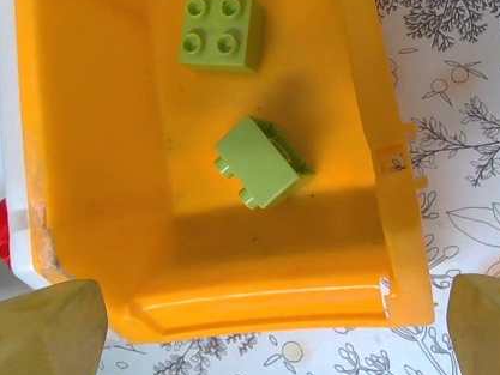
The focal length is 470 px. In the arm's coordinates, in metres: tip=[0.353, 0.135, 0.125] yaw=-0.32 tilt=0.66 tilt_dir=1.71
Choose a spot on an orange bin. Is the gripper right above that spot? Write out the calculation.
Orange bin: at (65, 74)
Going straight down, the gripper lands at: (355, 242)
Offset right in the image ~ -0.094 m
Offset up in the image ~ 0.065 m
Image right, in the arm's axes = (cos(yaw), sin(yaw)) = (cos(-0.32), sin(-0.32)) = (0.949, -0.315)
Image up, in the arm's axes = (-sin(yaw), cos(yaw)) = (0.315, 0.949)
Move = offset right * image right + offset up * image up = -0.094 * (0.949, -0.315) + 0.065 * (0.315, 0.949) = (-0.069, 0.091) m
Goal = tip + move = (0.353, 0.135) + (-0.069, 0.091) = (0.284, 0.226) m
Distance to move = sqrt((-0.069)**2 + 0.091**2) = 0.114 m
Lined up (within 0.02 m)? 0.114 >= 0.02, so no
